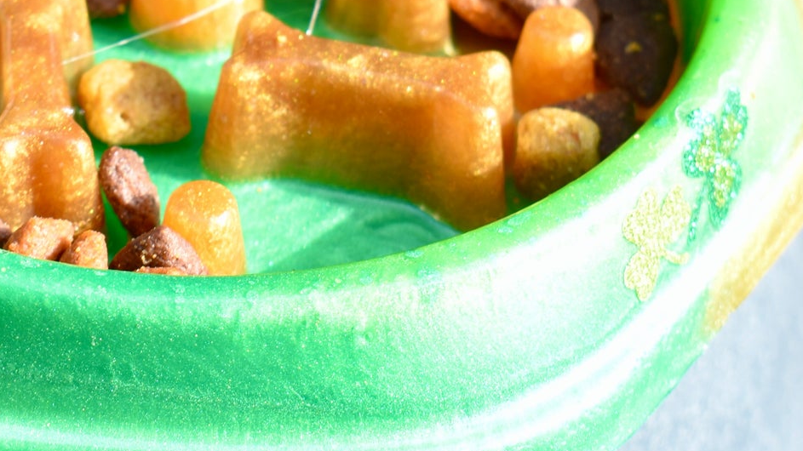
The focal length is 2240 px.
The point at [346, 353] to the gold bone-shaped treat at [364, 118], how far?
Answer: Roughly 0.046 m
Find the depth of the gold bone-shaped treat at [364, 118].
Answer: Roughly 0.294 m
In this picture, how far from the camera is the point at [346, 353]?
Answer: Roughly 0.255 m
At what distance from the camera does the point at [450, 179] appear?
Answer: Roughly 0.291 m
